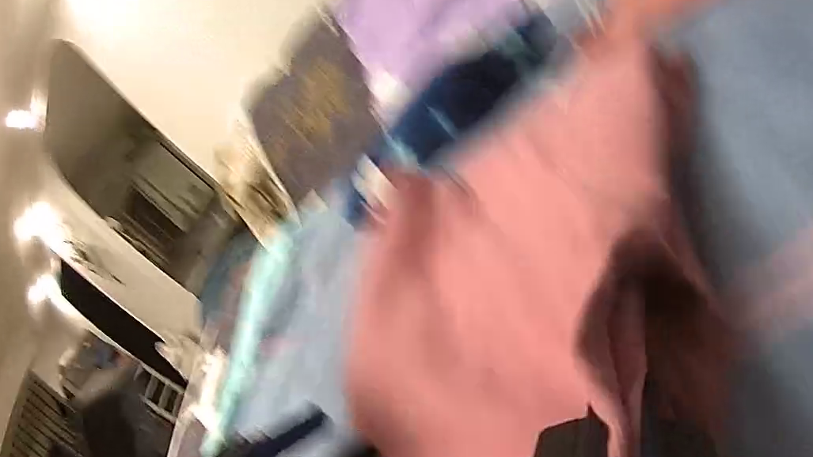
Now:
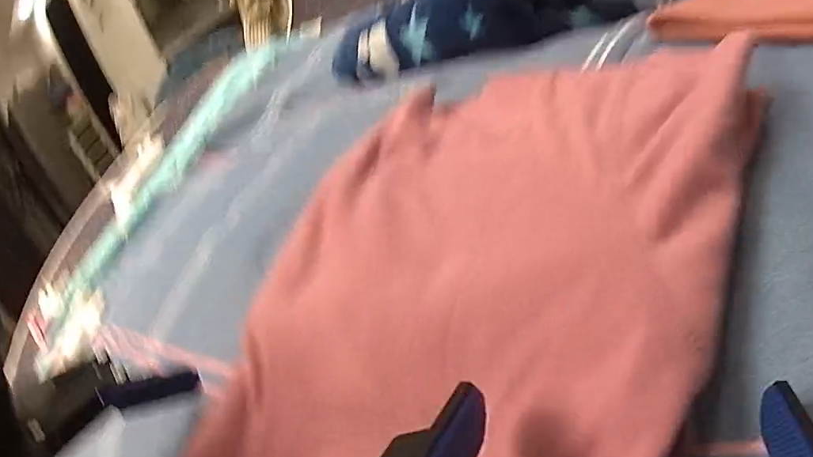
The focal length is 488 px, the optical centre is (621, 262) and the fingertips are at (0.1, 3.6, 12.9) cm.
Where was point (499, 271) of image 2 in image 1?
[528, 279]
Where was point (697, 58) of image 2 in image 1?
[623, 56]
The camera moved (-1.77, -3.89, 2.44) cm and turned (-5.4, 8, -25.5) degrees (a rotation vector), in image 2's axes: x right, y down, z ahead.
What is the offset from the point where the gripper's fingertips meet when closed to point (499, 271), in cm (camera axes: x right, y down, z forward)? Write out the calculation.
Match in image 1: (528, 279)
Lens distortion: small
Corrected for the turn = (528, 279) rotated by (5.4, -8, 25.5) degrees = (469, 175)
Shift in y = 175 − 271 = -96 px
Pixels from centre = 175 − 262 = -87 px
Depth = (focal length × move down − pixels from centre × move ahead) / shift = (488 × (-3.89) − (-87) × 2.44) / (-96) = (-1898.32 − (-212.28)) / (-96) = -1686.04 / (-96) = 17.6 cm
Right of the camera = (x − centre x) × depth / focal length = (499 − 621) × 17.6 / 488 = -4.4 cm
Down from the camera = (y − centre y) × depth / focal length = (271 − 262) × 17.6 / 488 = 0.3 cm
Offset = (right, down, depth) − fingertips = (-4.4, 0.3, 17.6) − (0.1, 3.6, 12.9) = (-4.5, -3.3, 4.7) cm
Between the fingers? no
